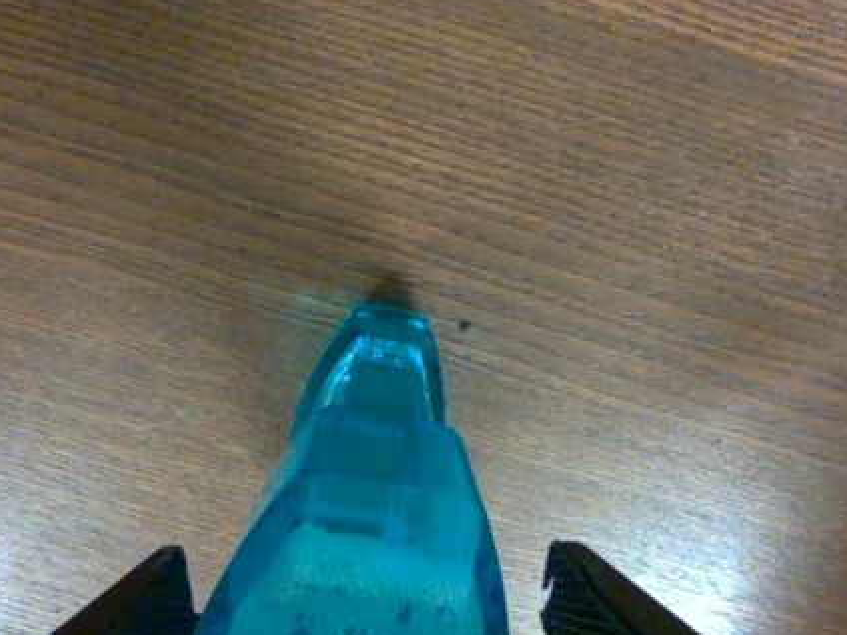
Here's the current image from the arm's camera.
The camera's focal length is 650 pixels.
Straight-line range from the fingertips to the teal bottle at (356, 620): 3.2cm.
